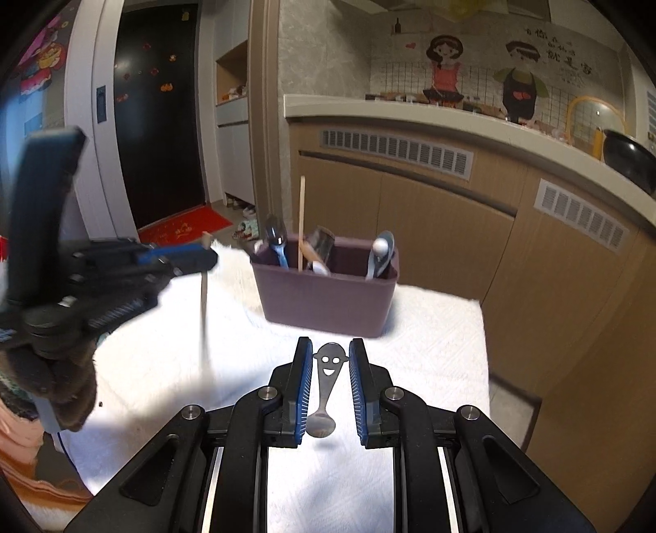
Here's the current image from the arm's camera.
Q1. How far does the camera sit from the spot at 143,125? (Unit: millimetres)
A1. 1437mm.

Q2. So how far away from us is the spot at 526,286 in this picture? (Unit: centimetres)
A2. I'd estimate 55.3cm.

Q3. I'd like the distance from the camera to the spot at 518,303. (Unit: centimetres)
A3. Roughly 58.8cm.

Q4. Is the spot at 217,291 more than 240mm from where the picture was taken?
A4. yep

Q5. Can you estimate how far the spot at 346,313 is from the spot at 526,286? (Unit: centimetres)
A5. Roughly 58.0cm.

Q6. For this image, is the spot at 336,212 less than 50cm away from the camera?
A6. nope

